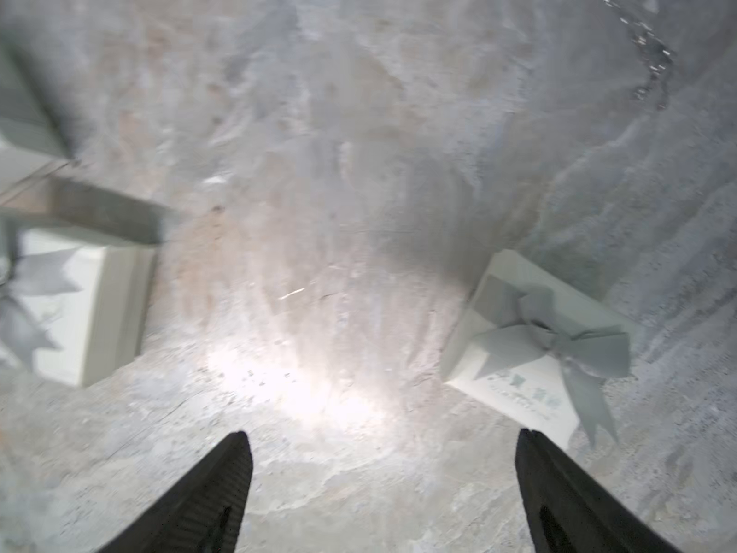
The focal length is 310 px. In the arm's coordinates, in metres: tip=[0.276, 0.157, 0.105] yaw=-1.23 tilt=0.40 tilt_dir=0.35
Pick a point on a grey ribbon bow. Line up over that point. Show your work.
Grey ribbon bow: pixel (30, 283)
Going straight down, the gripper lands at: (379, 346)
Gap right in the picture ~ -0.180 m
Gap up in the picture ~ 0.040 m
Picture right, in the arm's axes = (cos(yaw), sin(yaw)) = (cos(-1.23), sin(-1.23)) = (0.334, -0.942)
Picture up, in the arm's axes = (-sin(yaw), cos(yaw)) = (0.942, 0.334)
Move = gap right * picture right + gap up * picture up = -0.180 * (0.334, -0.942) + 0.040 * (0.942, 0.334) = (-0.022, 0.183) m
Goal = tip + move = (0.276, 0.157) + (-0.022, 0.183) = (0.254, 0.340) m
Distance to move = sqrt((-0.022)**2 + 0.183**2) = 0.184 m
Lined up to begin with (within 0.02 m)? 0.184 >= 0.02, so no
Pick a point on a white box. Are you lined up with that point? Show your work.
White box: pixel (91, 319)
Going straight down, the gripper lands at: (379, 346)
Gap right in the picture ~ -0.152 m
Gap up in the picture ~ 0.022 m
Picture right, in the arm's axes = (cos(yaw), sin(yaw)) = (cos(-1.23), sin(-1.23)) = (0.334, -0.942)
Picture up, in the arm's axes = (-sin(yaw), cos(yaw)) = (0.942, 0.334)
Move = gap right * picture right + gap up * picture up = -0.152 * (0.334, -0.942) + 0.022 * (0.942, 0.334) = (-0.030, 0.151) m
Goal = tip + move = (0.276, 0.157) + (-0.030, 0.151) = (0.246, 0.308) m
Distance to move = sqrt((-0.030)**2 + 0.151**2) = 0.154 m
Lined up (within 0.02 m)? 0.154 >= 0.02, so no
